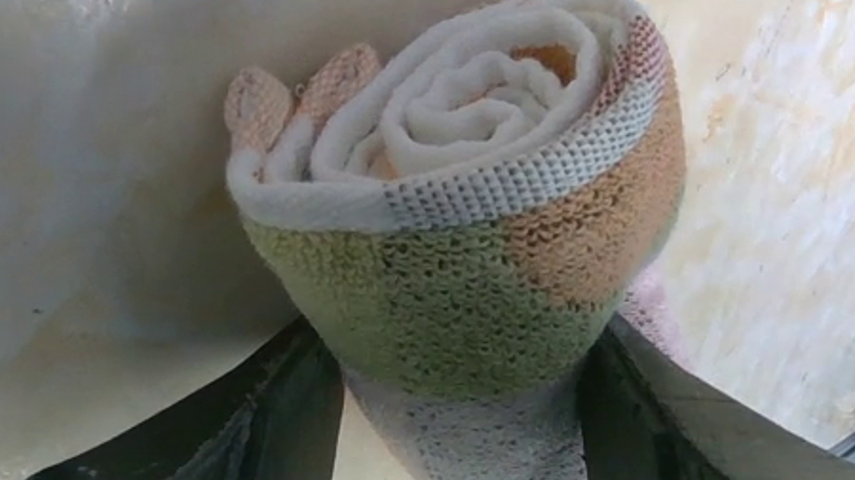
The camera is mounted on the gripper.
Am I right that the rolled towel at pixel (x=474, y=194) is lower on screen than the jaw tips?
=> No.
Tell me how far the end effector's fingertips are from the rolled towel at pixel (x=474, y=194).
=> About 5.7 cm from the rolled towel at pixel (x=474, y=194).
